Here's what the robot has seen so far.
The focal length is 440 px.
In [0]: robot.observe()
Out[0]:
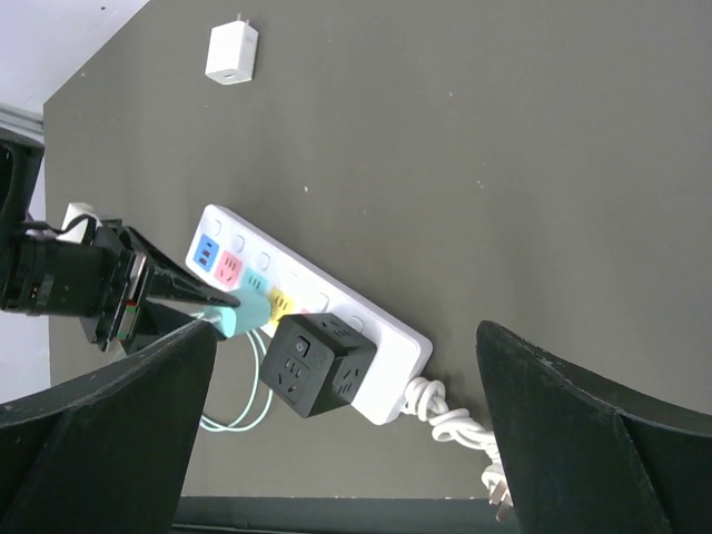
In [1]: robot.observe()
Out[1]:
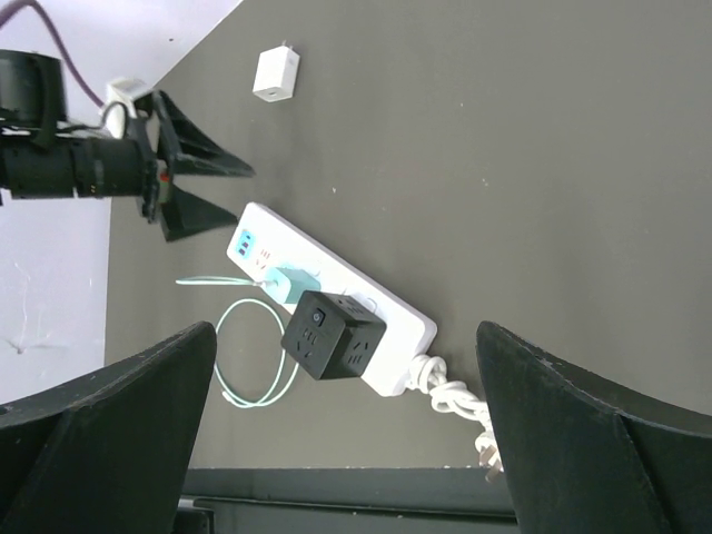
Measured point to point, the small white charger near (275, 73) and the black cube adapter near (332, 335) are 38.4 cm apart.
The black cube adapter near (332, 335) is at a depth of 36.3 cm.
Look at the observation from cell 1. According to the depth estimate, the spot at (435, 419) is 38.9 cm from the camera.
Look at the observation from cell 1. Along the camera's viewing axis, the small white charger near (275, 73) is 56.9 cm out.
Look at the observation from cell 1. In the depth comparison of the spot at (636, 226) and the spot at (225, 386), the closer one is the spot at (636, 226).
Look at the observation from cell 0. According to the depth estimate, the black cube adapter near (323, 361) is 31.6 cm from the camera.
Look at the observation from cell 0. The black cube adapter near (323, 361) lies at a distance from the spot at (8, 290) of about 21.4 cm.
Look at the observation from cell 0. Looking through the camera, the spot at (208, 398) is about 50.8 cm away.
